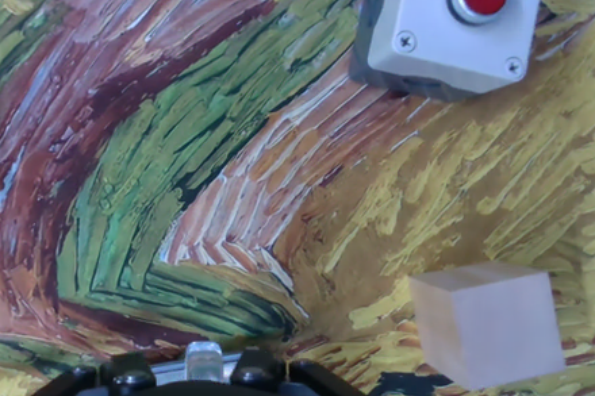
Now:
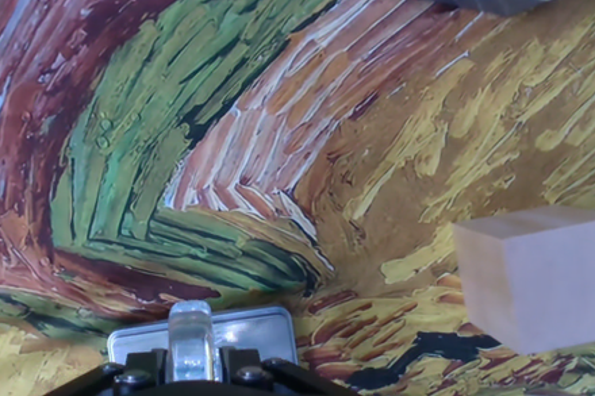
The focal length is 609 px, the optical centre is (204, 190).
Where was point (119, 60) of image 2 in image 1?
[121, 133]
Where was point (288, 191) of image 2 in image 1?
[268, 247]
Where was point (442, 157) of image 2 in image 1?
[398, 219]
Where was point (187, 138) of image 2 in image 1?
[180, 201]
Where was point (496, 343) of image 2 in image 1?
[449, 382]
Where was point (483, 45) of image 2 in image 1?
[430, 125]
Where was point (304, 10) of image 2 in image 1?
[280, 94]
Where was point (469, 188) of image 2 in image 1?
[422, 246]
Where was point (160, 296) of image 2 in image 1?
[155, 342]
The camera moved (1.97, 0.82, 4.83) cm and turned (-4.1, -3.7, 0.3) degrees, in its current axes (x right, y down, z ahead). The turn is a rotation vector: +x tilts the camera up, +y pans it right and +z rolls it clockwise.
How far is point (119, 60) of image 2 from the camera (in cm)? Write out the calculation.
In image 1: (121, 133)
Lens distortion: small
Corrected for the turn = (121, 133) rotated by (4.1, 3.7, -0.3) degrees = (160, 90)
Shift in x = 160 - 119 = 41 px
Pixels from centre = 160 - 204 = -44 px
Depth = (focal length * move right - pixels from centre * move ahead) / shift = (609 * 1.97 - (-44) * 4.83) / 41 = (1199.73 - (-212.52)) / 41 = 1412.25 / 41 = 34.4 cm
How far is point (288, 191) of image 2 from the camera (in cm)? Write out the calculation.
In image 1: (268, 247)
Lens distortion: small
Corrected for the turn = (268, 247) rotated by (4.1, 3.7, -0.3) degrees = (308, 203)
Shift in x = 308 - 288 = 20 px
Pixels from centre = 308 - 204 = 104 px
Depth = (focal length * move right - pixels from centre * move ahead) / shift = (609 * 1.97 - 104 * 4.83) / 20 = (1199.73 - 502.32) / 20 = 697.41 / 20 = 34.9 cm
